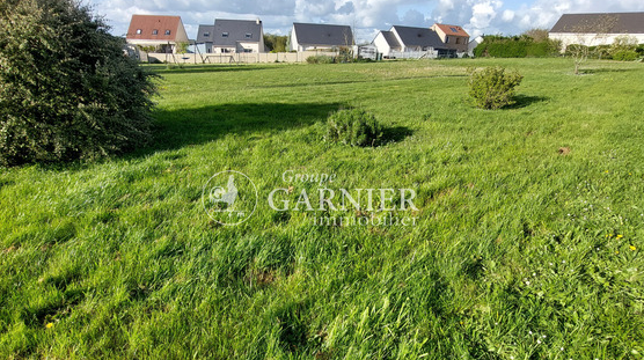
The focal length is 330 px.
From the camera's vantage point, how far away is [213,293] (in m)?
2.18

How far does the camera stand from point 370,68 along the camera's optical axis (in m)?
27.5

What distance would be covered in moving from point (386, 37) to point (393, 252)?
76206 mm

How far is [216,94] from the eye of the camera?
12.4 meters

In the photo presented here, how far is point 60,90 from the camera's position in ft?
15.0

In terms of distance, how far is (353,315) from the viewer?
2.04m

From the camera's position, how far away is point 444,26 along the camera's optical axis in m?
80.3

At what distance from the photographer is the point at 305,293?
7.33 ft

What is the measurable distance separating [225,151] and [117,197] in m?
1.86

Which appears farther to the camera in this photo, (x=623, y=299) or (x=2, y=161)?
(x=2, y=161)

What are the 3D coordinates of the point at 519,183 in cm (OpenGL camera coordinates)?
(239, -5, -416)

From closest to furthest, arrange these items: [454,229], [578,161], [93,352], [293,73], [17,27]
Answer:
[93,352], [454,229], [17,27], [578,161], [293,73]

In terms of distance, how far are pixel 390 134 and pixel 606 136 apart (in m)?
3.76

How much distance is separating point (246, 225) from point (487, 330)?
6.86ft

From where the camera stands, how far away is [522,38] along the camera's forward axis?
50772 mm

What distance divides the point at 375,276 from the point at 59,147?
15.1 ft

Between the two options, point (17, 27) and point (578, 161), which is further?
point (578, 161)

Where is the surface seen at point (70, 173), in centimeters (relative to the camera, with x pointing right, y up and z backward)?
(-333, 9, -429)

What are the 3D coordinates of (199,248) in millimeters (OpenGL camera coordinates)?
(-1001, -561, -2654)

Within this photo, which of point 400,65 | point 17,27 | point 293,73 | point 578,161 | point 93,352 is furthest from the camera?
point 400,65

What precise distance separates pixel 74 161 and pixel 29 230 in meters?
2.33

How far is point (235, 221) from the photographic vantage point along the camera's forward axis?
124 inches

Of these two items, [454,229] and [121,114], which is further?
[121,114]
